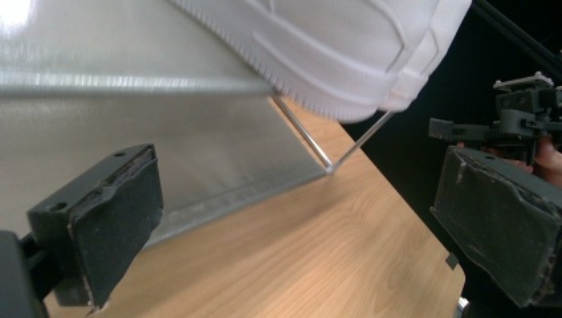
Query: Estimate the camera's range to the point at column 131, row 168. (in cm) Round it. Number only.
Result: 8
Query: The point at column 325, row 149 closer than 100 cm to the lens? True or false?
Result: True
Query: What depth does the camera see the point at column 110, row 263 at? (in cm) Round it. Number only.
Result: 7
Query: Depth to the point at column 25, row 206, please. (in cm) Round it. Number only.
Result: 24
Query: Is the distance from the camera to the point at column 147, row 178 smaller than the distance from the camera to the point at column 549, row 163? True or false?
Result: True
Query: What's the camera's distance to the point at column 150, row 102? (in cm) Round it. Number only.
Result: 39
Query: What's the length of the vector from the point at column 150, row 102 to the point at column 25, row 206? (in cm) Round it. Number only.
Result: 19
